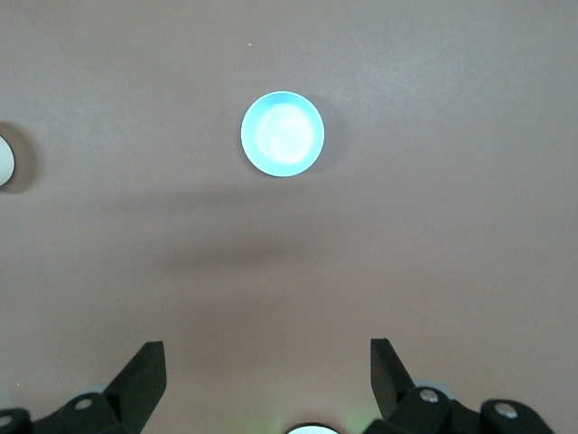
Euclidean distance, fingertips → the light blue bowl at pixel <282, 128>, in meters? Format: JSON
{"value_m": 0.416}
